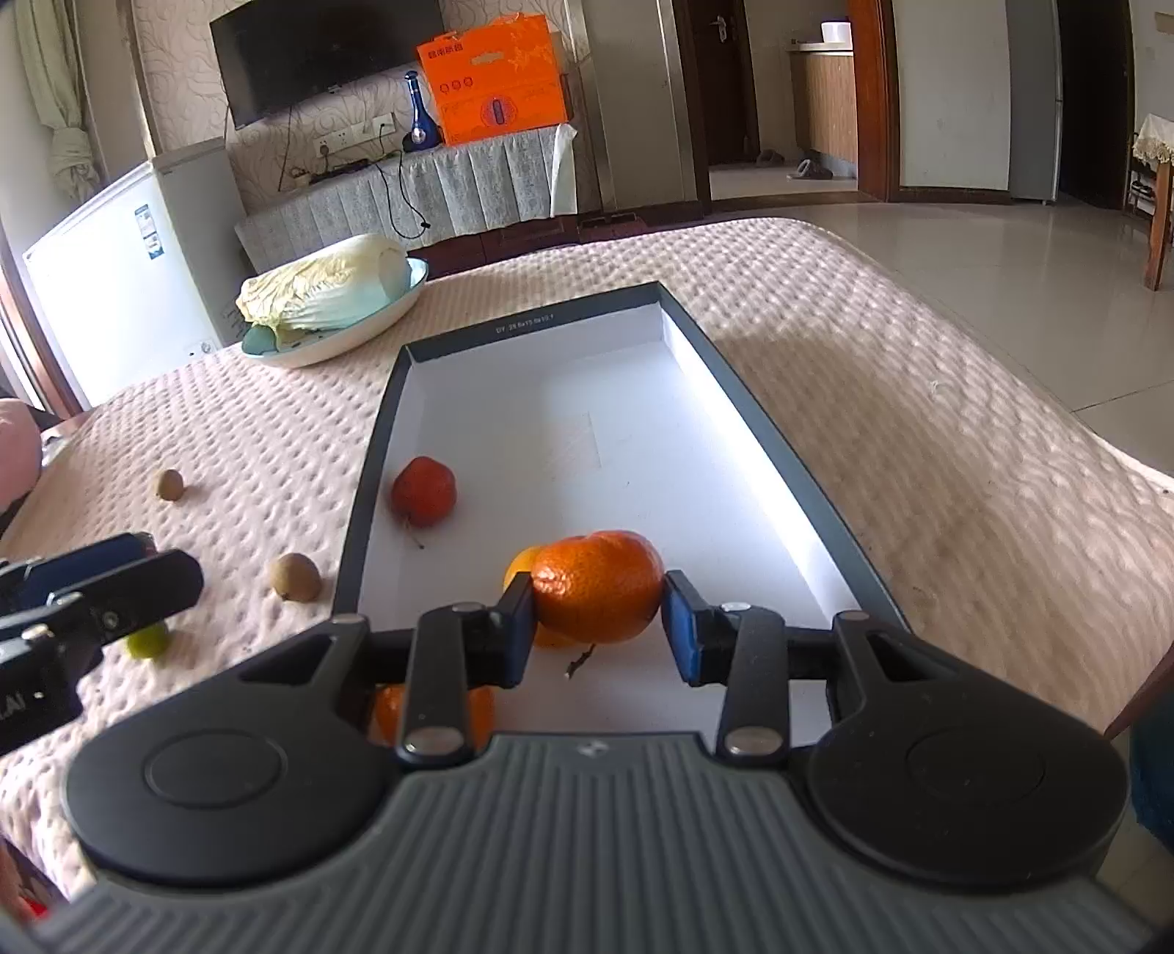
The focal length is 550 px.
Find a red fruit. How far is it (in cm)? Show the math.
Location: (424, 490)
Endpoints: (397, 476), (451, 514)
Size in pixels = √((451 − 397)² + (514 − 476)²) = 66 px
True size ≈ 3.1 cm
Distance from the camera = focal length × true size / size in pixels = 550 × 3.1 / 66 = 25.8 cm
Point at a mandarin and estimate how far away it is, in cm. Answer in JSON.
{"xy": [596, 585], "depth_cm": 12.7}
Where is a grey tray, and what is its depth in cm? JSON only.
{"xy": [784, 464], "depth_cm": 19.7}
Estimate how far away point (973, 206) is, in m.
2.130
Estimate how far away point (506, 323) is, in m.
0.336
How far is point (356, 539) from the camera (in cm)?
20.3
